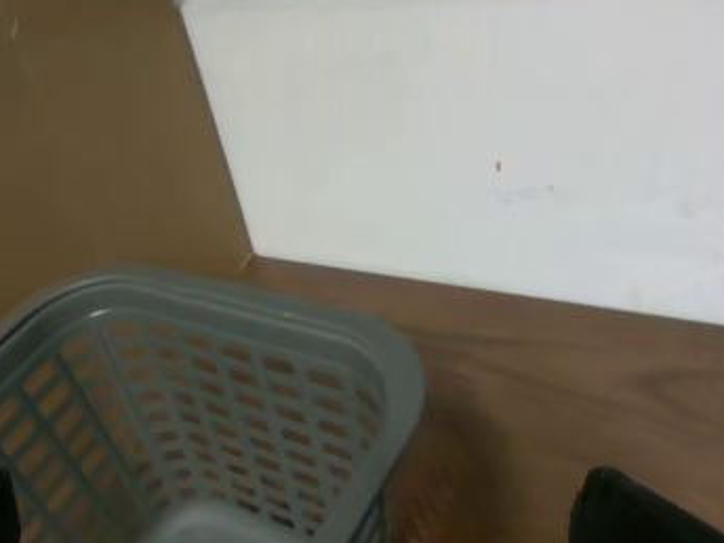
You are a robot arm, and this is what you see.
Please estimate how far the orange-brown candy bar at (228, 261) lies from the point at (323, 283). I can't answer that: there isn't an orange-brown candy bar in the photo.
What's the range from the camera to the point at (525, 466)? 63.4 cm
